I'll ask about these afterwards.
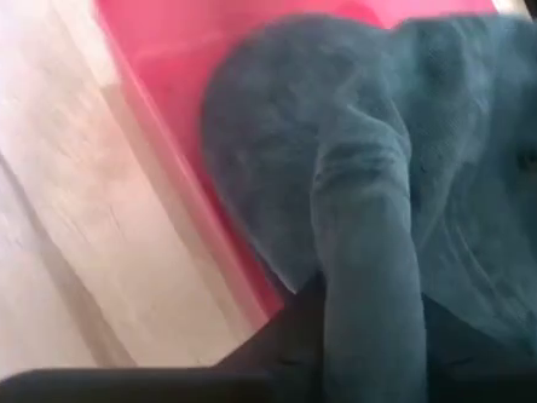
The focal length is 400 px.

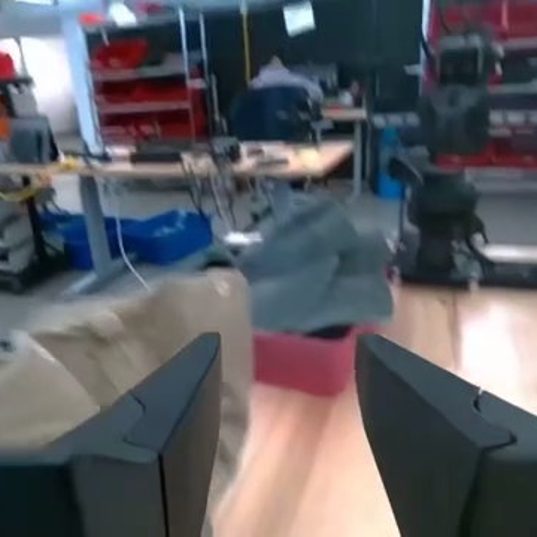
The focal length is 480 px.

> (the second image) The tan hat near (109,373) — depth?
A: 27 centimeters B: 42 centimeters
A
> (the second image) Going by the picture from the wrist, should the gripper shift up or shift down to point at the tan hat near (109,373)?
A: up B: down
B
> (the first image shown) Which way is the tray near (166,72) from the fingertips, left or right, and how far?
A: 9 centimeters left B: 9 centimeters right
A
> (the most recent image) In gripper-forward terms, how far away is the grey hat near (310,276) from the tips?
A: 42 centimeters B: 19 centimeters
A
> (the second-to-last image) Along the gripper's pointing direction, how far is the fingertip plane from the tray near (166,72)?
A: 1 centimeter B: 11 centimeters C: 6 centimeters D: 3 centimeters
B
